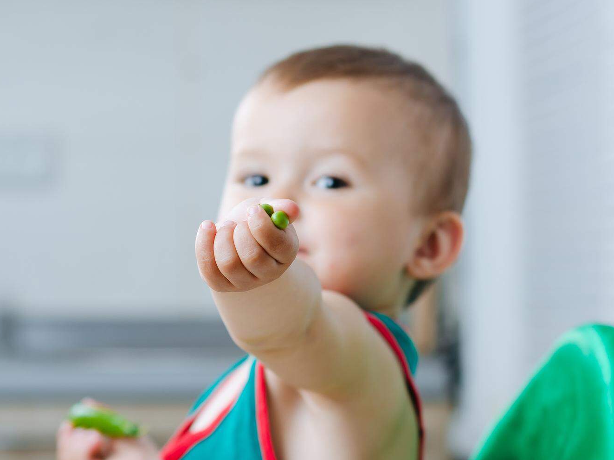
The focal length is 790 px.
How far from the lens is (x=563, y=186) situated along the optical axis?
1749 mm

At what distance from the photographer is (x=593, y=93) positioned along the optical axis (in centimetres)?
162

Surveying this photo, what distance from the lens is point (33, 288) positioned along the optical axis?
2541mm

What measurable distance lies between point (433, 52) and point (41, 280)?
57.7 inches

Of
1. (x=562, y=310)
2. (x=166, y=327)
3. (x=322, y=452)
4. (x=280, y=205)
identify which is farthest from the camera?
(x=166, y=327)

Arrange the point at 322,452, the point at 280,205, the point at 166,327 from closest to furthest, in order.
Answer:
1. the point at 280,205
2. the point at 322,452
3. the point at 166,327

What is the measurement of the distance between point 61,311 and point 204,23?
106 cm

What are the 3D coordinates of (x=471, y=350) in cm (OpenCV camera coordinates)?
(40, 30, 196)

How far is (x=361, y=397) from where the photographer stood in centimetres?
52

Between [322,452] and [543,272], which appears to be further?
[543,272]

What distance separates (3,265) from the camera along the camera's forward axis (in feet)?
8.32

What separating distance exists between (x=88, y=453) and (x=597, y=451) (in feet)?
1.35

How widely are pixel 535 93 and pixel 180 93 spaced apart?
121cm

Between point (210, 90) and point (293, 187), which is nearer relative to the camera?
point (293, 187)

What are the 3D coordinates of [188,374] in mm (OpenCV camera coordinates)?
(-293, 359, 1942)

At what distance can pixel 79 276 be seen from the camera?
256 centimetres

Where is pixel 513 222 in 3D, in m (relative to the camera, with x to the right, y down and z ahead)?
(0.49, -0.02, 1.92)

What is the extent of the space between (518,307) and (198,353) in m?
1.06

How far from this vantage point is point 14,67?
2549mm

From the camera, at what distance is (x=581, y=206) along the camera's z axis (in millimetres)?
1663

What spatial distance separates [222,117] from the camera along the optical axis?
2594mm

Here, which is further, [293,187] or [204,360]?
[204,360]

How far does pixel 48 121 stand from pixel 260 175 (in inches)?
84.3
